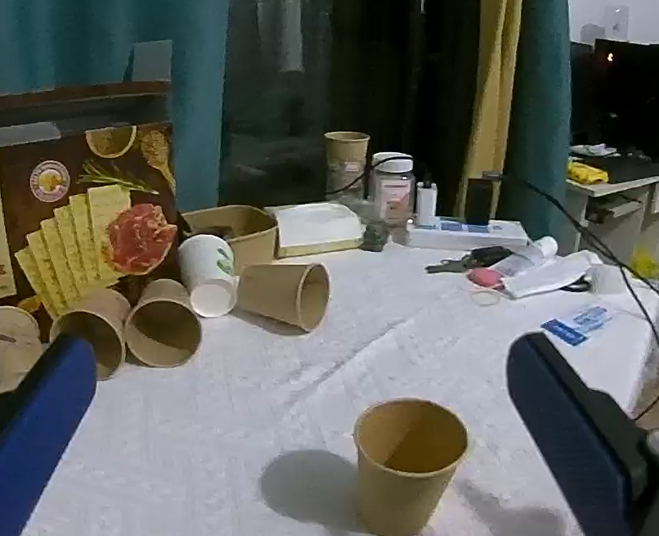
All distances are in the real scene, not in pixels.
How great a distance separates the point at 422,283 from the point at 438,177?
702mm

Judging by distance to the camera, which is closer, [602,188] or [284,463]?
[284,463]

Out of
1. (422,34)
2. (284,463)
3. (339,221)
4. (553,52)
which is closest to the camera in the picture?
(284,463)

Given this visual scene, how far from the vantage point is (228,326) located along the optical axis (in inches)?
21.55

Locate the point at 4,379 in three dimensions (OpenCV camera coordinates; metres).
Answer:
(-0.264, 0.102, 0.346)

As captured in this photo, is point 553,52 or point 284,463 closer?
point 284,463

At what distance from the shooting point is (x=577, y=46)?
1547 millimetres

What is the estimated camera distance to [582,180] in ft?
4.038

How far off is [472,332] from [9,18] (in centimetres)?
63.7

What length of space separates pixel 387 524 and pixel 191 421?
0.621ft

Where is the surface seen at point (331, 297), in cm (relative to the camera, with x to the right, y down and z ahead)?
(0.3, 3.7, 62.1)

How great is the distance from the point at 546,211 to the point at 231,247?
0.884 metres

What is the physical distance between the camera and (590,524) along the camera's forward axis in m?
0.075

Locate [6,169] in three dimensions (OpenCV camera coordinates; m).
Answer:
(-0.298, -0.081, 0.387)

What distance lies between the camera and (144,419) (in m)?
0.399

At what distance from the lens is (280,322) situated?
56.1 centimetres

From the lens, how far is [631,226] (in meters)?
1.510

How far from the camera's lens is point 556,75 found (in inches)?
42.38

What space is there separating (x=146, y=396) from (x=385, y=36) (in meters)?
1.151

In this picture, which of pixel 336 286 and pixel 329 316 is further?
pixel 336 286

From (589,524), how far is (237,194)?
138.1cm

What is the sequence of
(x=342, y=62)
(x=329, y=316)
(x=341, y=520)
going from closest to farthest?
(x=341, y=520)
(x=329, y=316)
(x=342, y=62)

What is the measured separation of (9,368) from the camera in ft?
1.154
